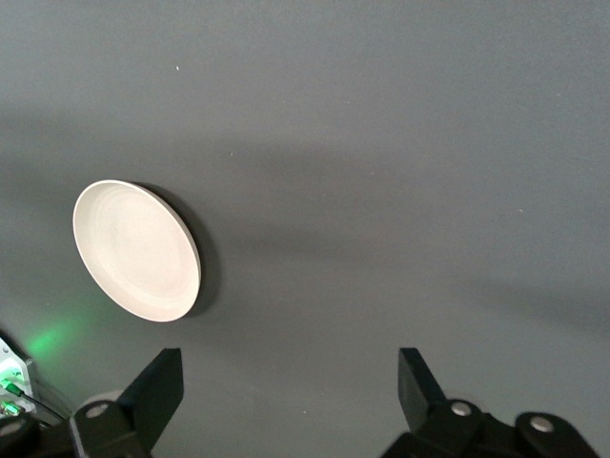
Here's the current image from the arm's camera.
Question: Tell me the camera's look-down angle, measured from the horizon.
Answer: 59 degrees

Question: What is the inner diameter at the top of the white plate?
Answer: 18.4 centimeters

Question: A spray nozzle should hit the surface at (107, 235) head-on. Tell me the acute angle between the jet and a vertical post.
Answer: 9 degrees

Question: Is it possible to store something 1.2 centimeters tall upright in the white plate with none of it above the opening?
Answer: yep

